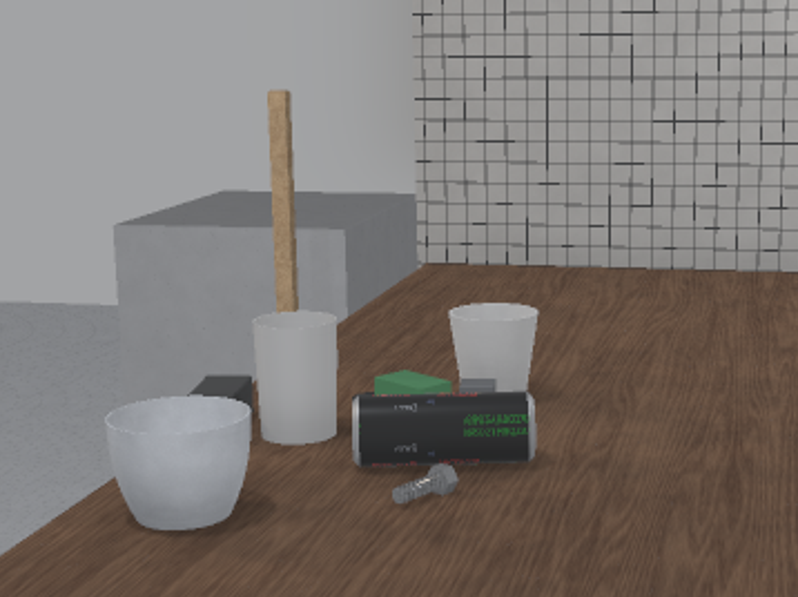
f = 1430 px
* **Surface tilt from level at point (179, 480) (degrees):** 79
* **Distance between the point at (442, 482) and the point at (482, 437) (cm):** 5.9
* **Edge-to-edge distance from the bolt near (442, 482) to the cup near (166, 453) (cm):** 10.0
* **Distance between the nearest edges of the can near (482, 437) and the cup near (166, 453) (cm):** 8.9
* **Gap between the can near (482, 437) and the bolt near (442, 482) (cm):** 3.1
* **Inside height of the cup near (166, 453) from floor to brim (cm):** 6.7
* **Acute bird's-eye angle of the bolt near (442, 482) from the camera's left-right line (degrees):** 47
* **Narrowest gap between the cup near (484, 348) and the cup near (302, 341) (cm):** 11.7
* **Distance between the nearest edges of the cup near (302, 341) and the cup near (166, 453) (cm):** 11.5
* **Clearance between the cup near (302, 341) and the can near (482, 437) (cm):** 4.9
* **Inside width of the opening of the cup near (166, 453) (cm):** 9.2
